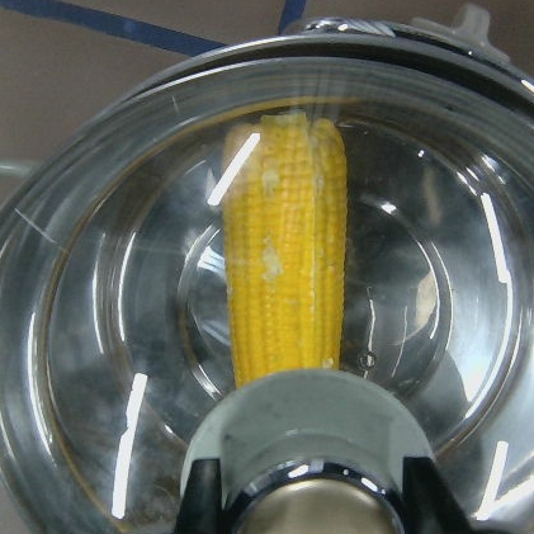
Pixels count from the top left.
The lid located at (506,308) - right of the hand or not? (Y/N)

Y

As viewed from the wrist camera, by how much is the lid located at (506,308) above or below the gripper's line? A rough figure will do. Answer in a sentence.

In the wrist camera image, the vertical offset of the lid located at (506,308) from the gripper's pointing line is 3 centimeters up.

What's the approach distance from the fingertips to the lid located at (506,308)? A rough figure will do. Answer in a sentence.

For the fingertips to be even with the lid located at (506,308), the arm must advance 10 centimeters.

